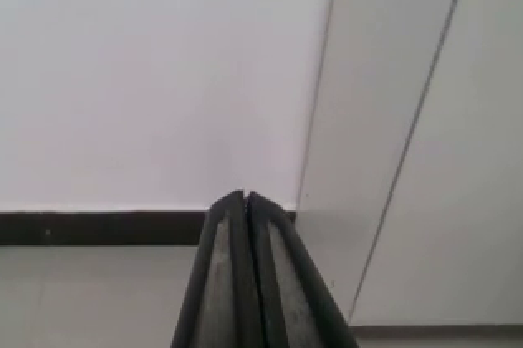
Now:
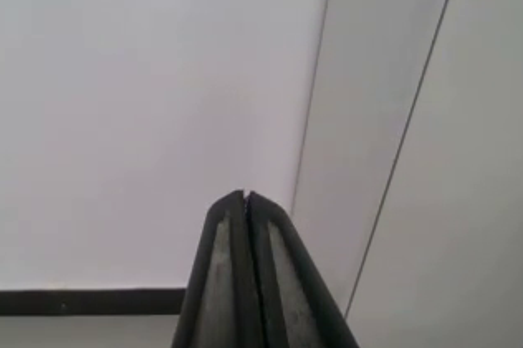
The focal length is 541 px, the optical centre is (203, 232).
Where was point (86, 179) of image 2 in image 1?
[71, 63]
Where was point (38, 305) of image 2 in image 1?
[19, 232]
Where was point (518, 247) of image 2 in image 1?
out of view
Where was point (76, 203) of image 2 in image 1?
[60, 95]
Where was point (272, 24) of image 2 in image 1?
out of view
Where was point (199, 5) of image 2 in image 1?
out of view
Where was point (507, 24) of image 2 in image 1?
out of view
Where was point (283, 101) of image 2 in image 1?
out of view
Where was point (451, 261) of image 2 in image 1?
out of view
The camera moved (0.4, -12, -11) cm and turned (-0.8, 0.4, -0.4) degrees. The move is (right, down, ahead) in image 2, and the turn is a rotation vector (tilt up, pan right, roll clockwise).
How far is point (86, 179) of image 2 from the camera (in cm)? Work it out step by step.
Same point in image 1: (71, 63)
Lens distortion: small
Corrected for the turn = (71, 63) rotated by (0.8, -0.4, 0.4) degrees = (68, 53)
Parallax in y = 53 - 179 = -126 px
Pixels from centre = 53 - 232 = -179 px
Depth = (focal length * move down - pixels from centre * move ahead) / parallax = (541 * (-12) - (-179) * (-11)) / (-126) = (-6492 - 1969) / (-126) = -8461 / (-126) = 67.2 cm
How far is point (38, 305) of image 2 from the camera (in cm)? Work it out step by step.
Same point in image 1: (19, 232)
Lens distortion: small
Corrected for the turn = (19, 232) rotated by (0.8, -0.4, 0.4) degrees = (15, 223)
Parallax in y = 223 - 305 = -82 px
Pixels from centre = 223 - 232 = -9 px
Depth = (focal length * move down - pixels from centre * move ahead) / parallax = (541 * (-12) - (-9) * (-11)) / (-82) = (-6492 - 99) / (-82) = -6591 / (-82) = 80.4 cm
